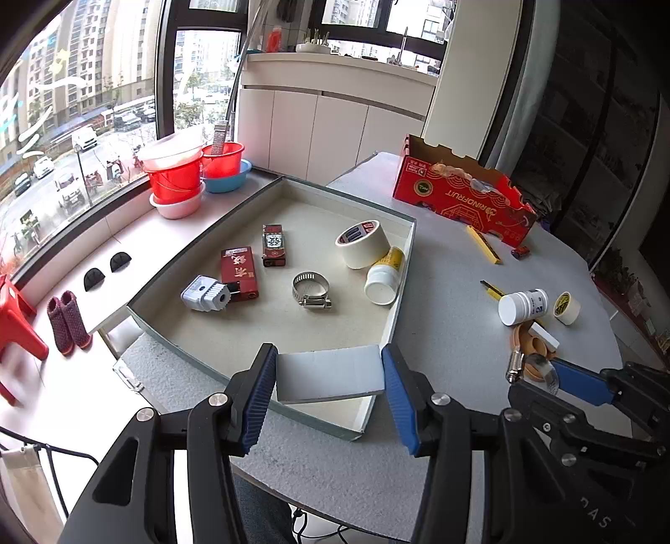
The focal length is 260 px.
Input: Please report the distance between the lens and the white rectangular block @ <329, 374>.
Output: About 10.9cm.
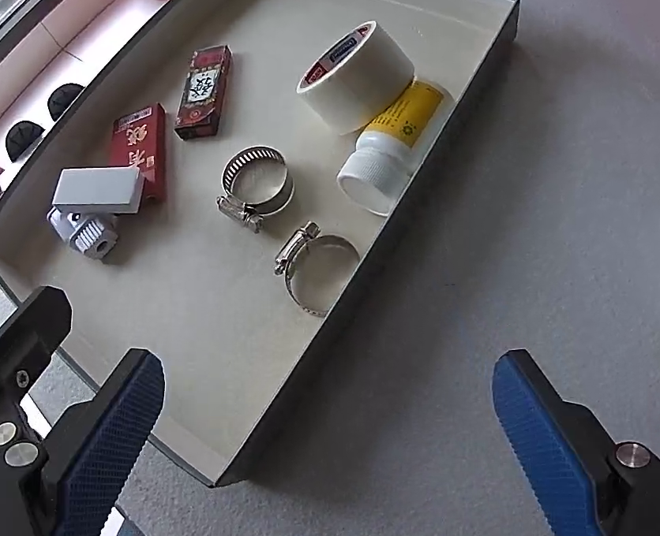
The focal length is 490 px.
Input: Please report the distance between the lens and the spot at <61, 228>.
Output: About 24.2cm.
